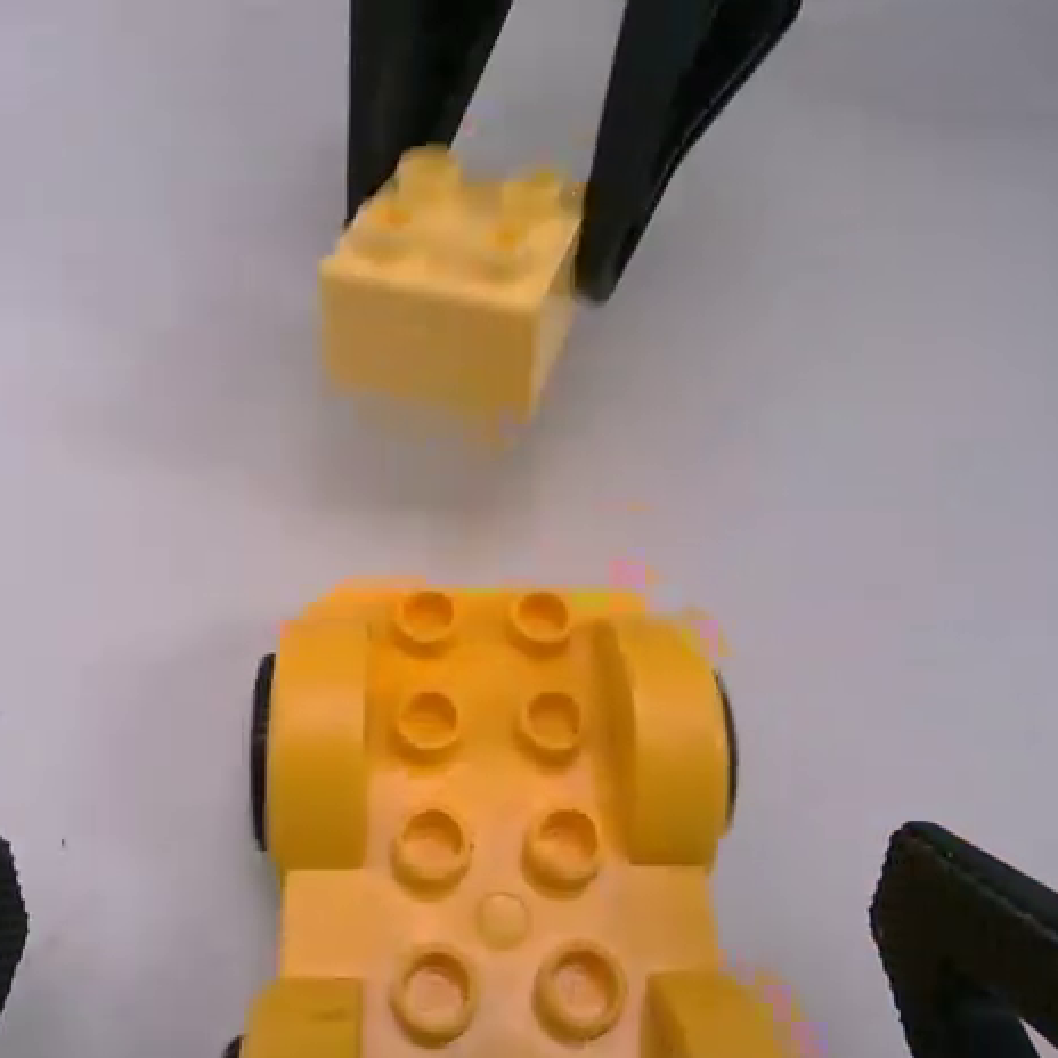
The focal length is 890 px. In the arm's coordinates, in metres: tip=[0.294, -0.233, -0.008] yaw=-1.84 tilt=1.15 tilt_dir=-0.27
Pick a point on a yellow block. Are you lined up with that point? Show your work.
Yellow block: pixel (450, 274)
Spot straight below the gripper: (450, 909)
Gap right in the image: about 0.000 m
Gap up in the image: about 0.076 m
Image right, in the arm's axes = (cos(yaw), sin(yaw)) = (cos(-1.84), sin(-1.84)) = (-0.266, -0.964)
Image up, in the arm's axes = (-sin(yaw), cos(yaw)) = (0.964, -0.266)
Move = gap right * image right + gap up * image up = 0.000 * (-0.266, -0.964) + 0.076 * (0.964, -0.266) = (0.073, -0.020) m
Goal = tip + move = (0.294, -0.233) + (0.073, -0.020) = (0.367, -0.253) m
Length of the move = sqrt(0.073^2 + (-0.020)^2) = 0.076 m
Lined up (within 0.02 m)? 0.076 >= 0.02, so no
